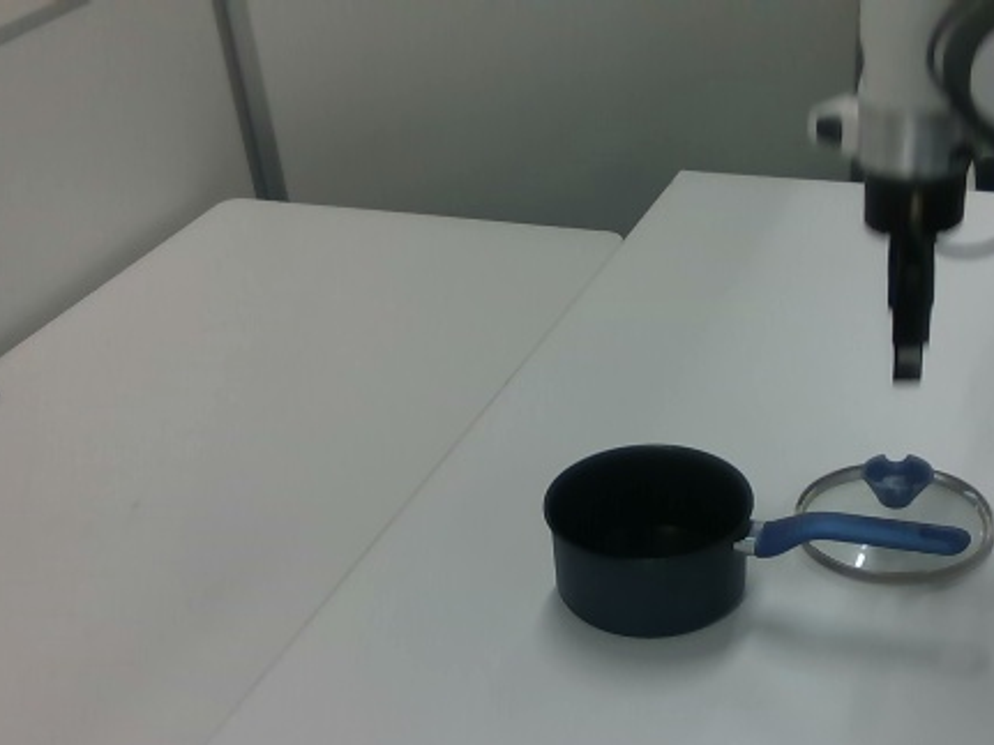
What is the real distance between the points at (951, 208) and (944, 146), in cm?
5.5
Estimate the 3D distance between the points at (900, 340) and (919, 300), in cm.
3.3
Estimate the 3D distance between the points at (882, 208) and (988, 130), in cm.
15.8
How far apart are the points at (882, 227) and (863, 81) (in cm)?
10.7
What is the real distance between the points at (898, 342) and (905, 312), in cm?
2.4
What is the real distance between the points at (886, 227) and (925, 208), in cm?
3.2
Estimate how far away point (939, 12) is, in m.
0.939
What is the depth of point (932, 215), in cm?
103.5
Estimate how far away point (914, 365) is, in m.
1.089
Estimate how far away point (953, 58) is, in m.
0.887
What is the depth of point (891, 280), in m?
1.081
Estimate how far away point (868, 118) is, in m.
1.008
